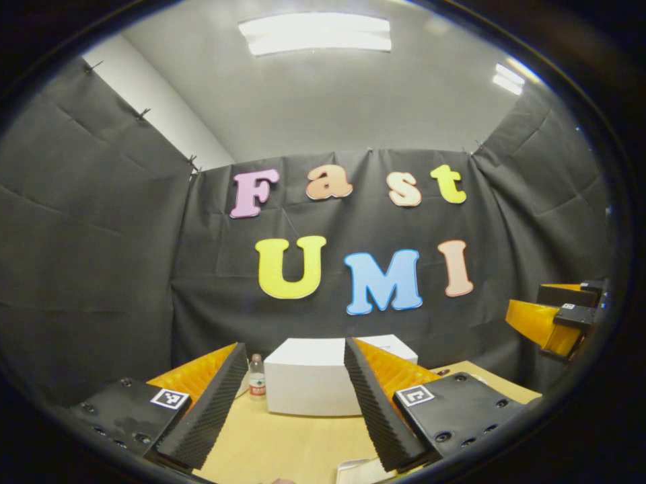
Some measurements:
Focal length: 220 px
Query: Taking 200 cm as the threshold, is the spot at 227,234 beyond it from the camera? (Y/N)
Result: N
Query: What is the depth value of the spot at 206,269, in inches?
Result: About 41.0 in from the camera.
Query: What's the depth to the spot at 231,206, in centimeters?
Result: I'd estimate 124.6 cm.
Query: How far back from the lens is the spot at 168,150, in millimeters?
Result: Close to 1086 mm.
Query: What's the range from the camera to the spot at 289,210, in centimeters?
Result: It's roughly 120.8 cm from the lens.
